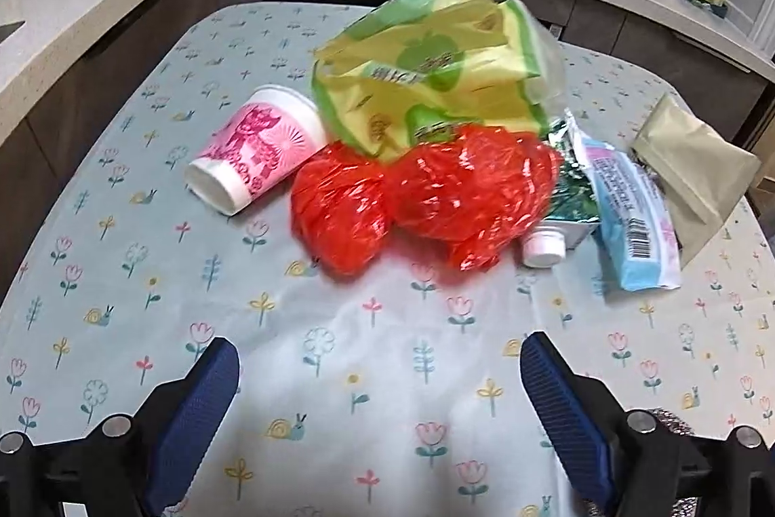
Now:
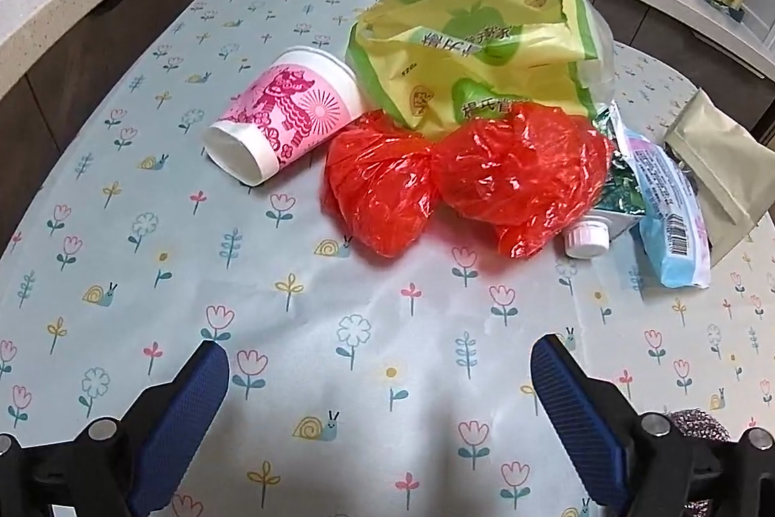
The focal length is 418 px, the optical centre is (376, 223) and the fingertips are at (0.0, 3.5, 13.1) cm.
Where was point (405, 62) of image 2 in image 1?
[360, 95]
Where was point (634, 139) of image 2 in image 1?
[594, 148]
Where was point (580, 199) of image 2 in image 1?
[525, 212]
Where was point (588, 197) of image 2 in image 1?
[534, 209]
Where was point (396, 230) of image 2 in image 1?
[353, 250]
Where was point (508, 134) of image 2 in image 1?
[450, 156]
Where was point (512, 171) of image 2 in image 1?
[453, 190]
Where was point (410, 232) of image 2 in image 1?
[366, 251]
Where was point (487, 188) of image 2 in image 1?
[432, 208]
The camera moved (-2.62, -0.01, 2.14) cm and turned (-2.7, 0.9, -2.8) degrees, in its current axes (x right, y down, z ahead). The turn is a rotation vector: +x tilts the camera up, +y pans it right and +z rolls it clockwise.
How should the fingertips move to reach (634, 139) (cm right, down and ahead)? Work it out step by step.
Match in image 1: (594, 148)
Lens distortion: too large to triangulate
Depth ≈ 26.5 cm
Right of the camera ≈ 19.3 cm
Down from the camera ≈ -6.3 cm
From the fingertips = (right, down, depth) − fingertips = (19.3, -6.3, 26.5) − (0.0, 3.5, 13.1) = (19.3, -9.8, 13.4) cm
Between the fingers? no
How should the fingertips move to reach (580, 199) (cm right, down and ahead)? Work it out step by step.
Match in image 1: (525, 212)
Lens distortion: too large to triangulate
Depth ≈ 19.4 cm
Right of the camera ≈ 10.3 cm
Down from the camera ≈ -1.2 cm
From the fingertips = (right, down, depth) − fingertips = (10.3, -1.2, 19.4) − (0.0, 3.5, 13.1) = (10.3, -4.7, 6.3) cm
Between the fingers? no
